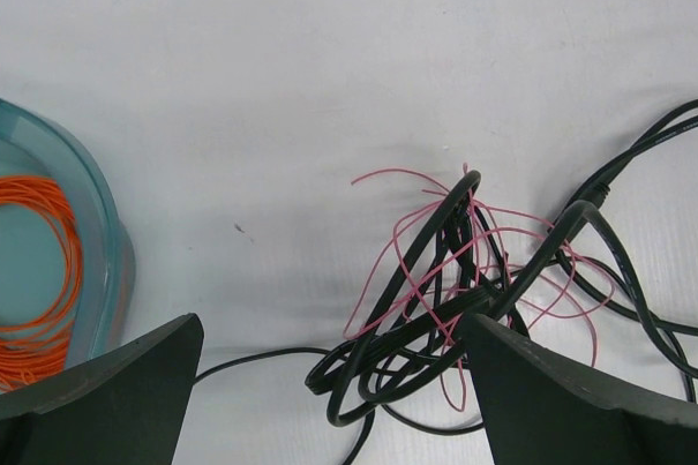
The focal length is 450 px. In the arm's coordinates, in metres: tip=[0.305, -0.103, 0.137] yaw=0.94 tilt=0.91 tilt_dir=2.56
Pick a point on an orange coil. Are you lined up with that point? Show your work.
Orange coil: pixel (6, 358)
Where the gripper would land if lowered vertically: (347, 306)
Gap right in the image ≈ -0.212 m
Gap up in the image ≈ -0.034 m
Image right, in the arm's axes = (cos(yaw), sin(yaw)) = (cos(0.94), sin(0.94)) = (0.590, 0.808)
Image up, in the arm's axes = (-sin(yaw), cos(yaw)) = (-0.808, 0.590)
Move = gap right × image right + gap up × image up = -0.212 × (0.590, 0.808) + (-0.034) × (-0.808, 0.590) = (-0.098, -0.191) m
New position = tip + move = (0.305, -0.103) + (-0.098, -0.191) = (0.207, -0.294) m
Distance to move = √((-0.098)² + (-0.191)²) = 0.215 m
Lined up (within 0.02 m)? 0.215 ≥ 0.02, so no
